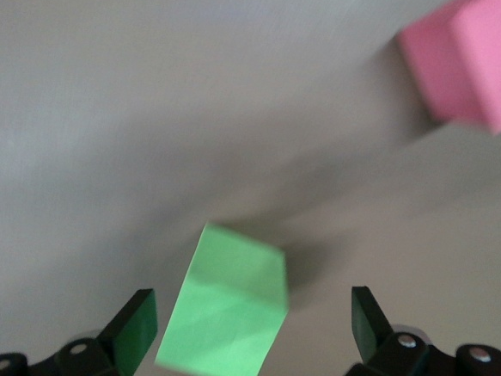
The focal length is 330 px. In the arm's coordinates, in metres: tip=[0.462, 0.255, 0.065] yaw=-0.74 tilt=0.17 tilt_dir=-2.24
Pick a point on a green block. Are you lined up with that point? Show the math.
Green block: at (228, 311)
Spot straight below the gripper: (259, 228)
Gap right in the image ≈ -0.015 m
Gap up in the image ≈ -0.018 m
Image right, in the arm's axes = (cos(yaw), sin(yaw)) = (cos(-0.74), sin(-0.74)) = (0.738, -0.674)
Image up, in the arm's axes = (-sin(yaw), cos(yaw)) = (0.674, 0.738)
Move = gap right × image right + gap up × image up = -0.015 × (0.738, -0.674) + (-0.018) × (0.674, 0.738) = (-0.023, -0.003) m
Target = tip + move = (0.462, 0.255) + (-0.023, -0.003) = (0.439, 0.252) m
Distance to move = √((-0.023)² + (-0.003)²) = 0.023 m
Lined up (within 0.02 m)? 0.023 ≥ 0.02, so no
